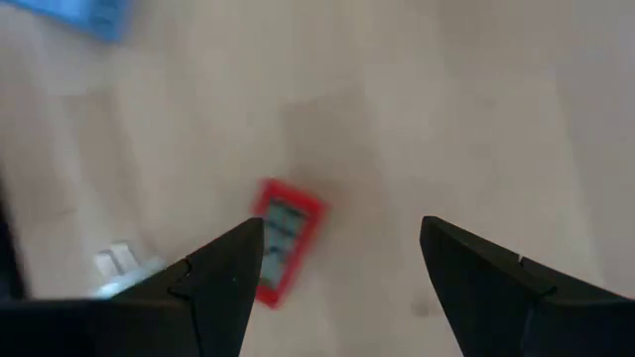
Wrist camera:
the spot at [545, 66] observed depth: 159 mm.
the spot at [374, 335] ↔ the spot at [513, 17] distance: 183 mm.
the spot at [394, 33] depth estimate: 167 mm.
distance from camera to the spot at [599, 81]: 157 mm.
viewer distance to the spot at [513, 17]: 160 mm.
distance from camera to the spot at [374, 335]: 179 mm.
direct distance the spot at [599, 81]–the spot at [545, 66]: 26 mm.
